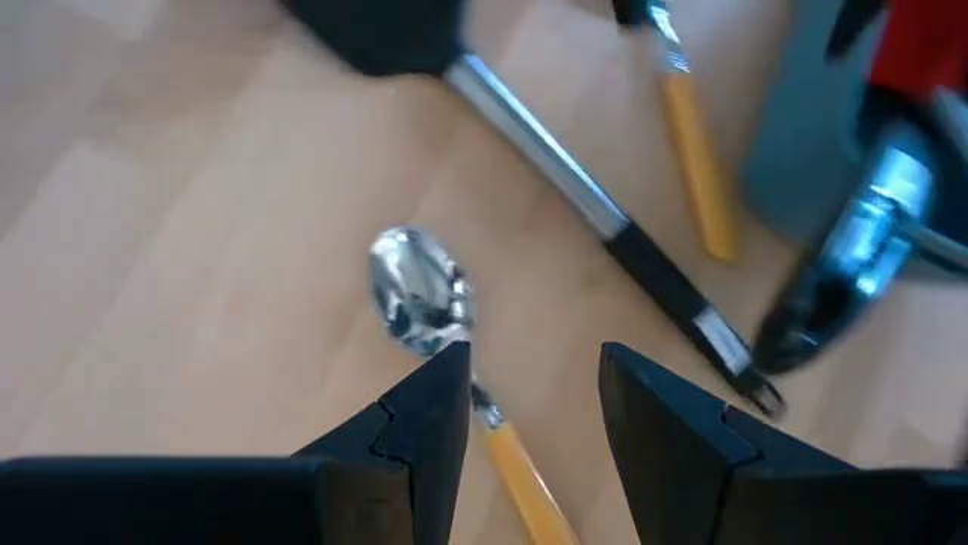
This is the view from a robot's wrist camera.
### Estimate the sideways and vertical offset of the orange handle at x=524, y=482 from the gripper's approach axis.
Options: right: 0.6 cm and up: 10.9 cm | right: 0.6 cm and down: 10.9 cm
right: 0.6 cm and down: 10.9 cm

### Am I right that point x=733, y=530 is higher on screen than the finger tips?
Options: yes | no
no

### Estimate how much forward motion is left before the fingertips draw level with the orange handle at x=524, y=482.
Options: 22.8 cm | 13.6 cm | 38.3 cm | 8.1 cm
8.1 cm

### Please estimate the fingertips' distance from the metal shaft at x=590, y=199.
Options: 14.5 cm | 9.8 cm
14.5 cm

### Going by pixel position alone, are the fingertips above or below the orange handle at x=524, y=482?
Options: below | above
above

